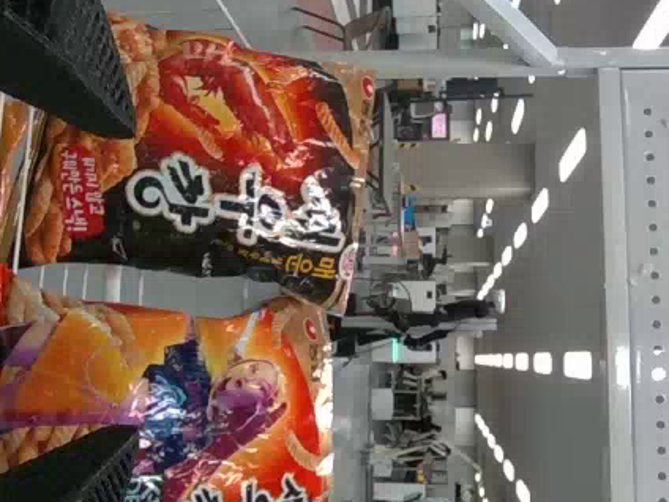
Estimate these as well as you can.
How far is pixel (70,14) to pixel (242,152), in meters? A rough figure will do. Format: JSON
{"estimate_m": 0.24}
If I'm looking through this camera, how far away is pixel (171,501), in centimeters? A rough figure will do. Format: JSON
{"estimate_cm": 34}
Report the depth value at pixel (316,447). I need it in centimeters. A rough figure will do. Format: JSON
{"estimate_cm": 40}
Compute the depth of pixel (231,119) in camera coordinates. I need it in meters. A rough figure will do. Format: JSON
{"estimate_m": 0.38}
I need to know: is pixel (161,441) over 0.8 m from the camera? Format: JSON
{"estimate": false}
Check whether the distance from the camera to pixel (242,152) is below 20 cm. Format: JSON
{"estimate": false}
